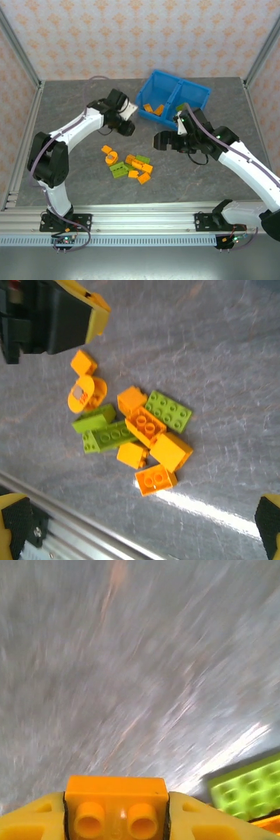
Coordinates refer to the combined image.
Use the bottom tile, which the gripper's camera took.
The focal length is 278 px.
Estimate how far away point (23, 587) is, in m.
0.155
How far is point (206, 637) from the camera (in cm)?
17.2
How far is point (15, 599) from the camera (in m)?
0.155
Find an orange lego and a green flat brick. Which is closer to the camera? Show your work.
Orange lego: pixel (116, 792), depth ≈ 8.6 cm
Green flat brick: pixel (262, 783), depth ≈ 17.5 cm
Compare the depths: 8.6 < 17.5
Answer: orange lego
